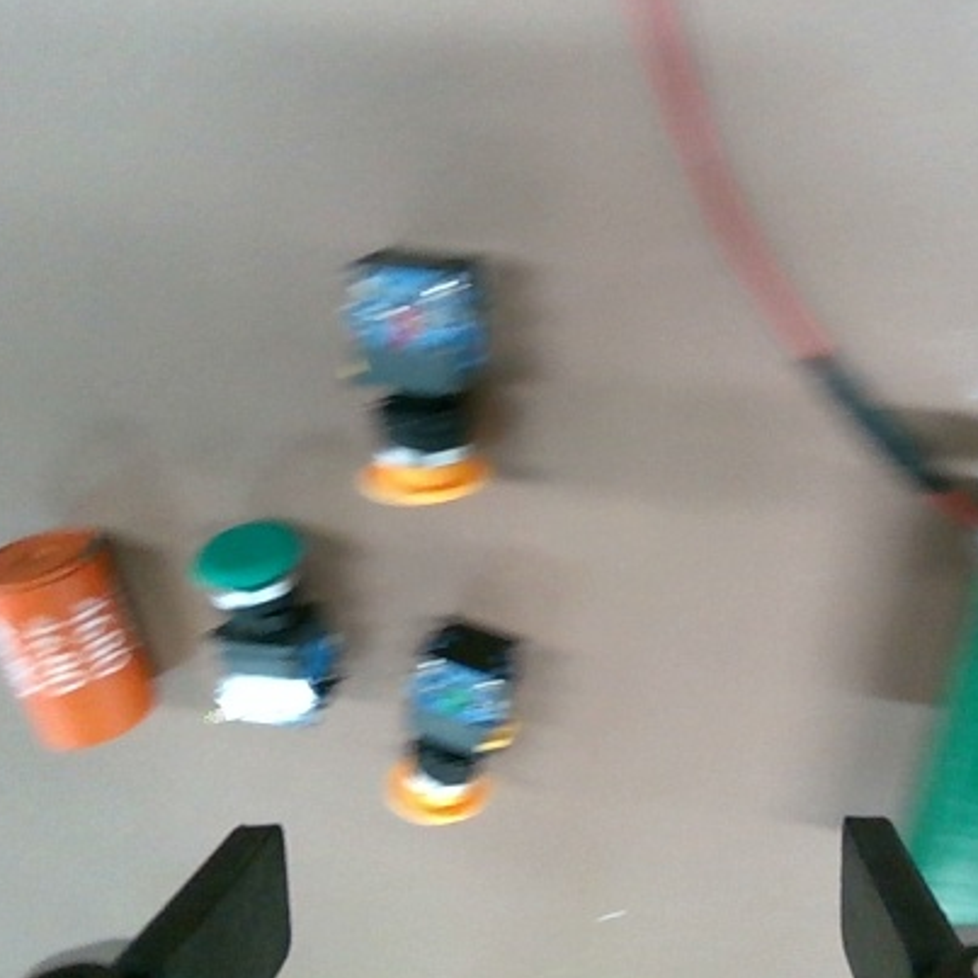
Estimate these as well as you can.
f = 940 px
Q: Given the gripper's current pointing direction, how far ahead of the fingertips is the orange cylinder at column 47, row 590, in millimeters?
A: 192
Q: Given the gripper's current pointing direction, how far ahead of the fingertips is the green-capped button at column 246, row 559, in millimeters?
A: 184
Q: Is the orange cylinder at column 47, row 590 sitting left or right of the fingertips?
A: left
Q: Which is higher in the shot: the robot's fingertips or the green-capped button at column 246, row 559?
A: the green-capped button at column 246, row 559
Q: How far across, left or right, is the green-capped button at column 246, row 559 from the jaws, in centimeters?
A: left 13.1
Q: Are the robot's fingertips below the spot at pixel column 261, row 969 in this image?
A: no
